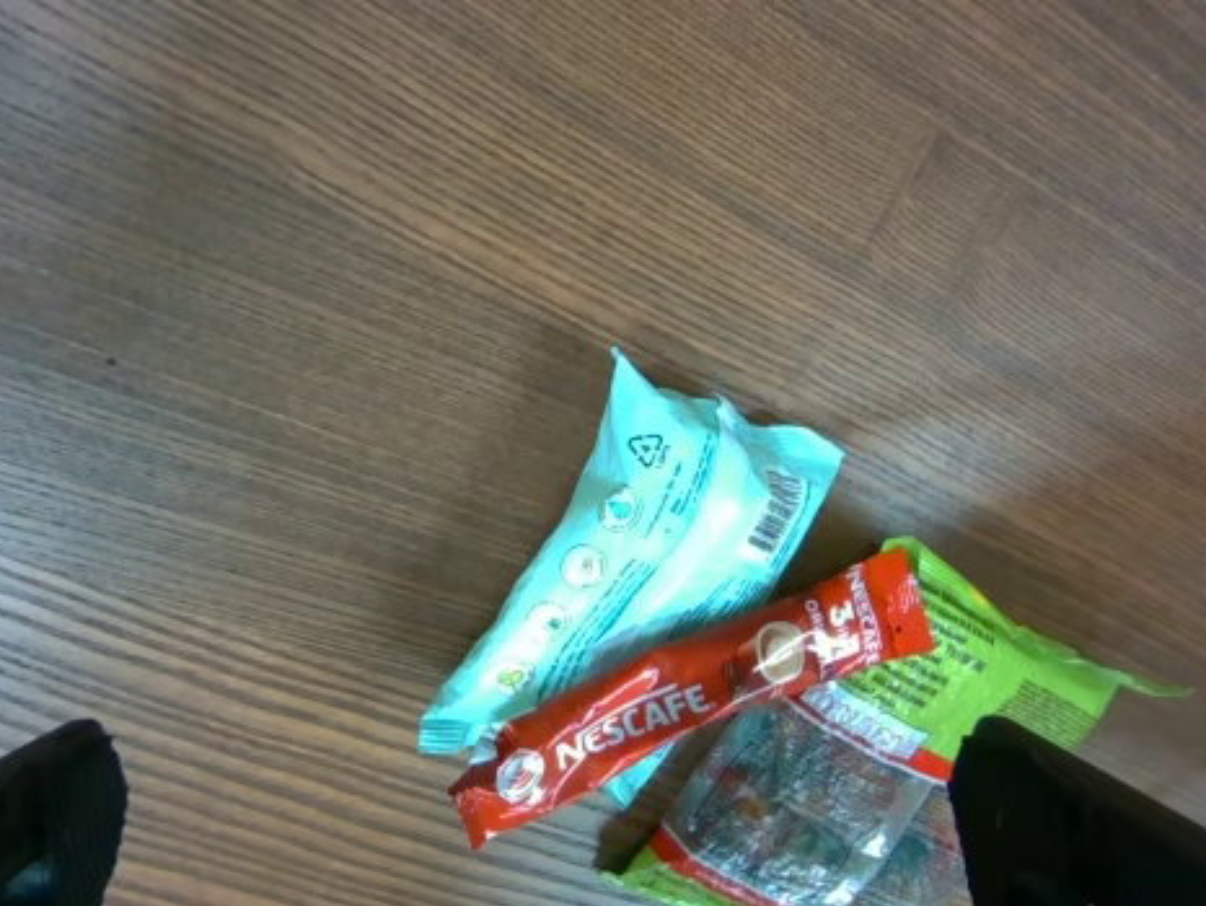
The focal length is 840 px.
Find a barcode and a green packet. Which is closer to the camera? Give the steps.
Barcode: at (785, 487), depth ≈ 24.1 cm
Green packet: at (803, 842), depth ≈ 28.9 cm
Comparison: 24.1 < 28.9
Closer: barcode
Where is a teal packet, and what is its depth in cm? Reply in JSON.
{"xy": [671, 547], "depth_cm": 23.0}
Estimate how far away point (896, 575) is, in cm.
25.1
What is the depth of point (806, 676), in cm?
24.7
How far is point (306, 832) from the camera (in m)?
0.268
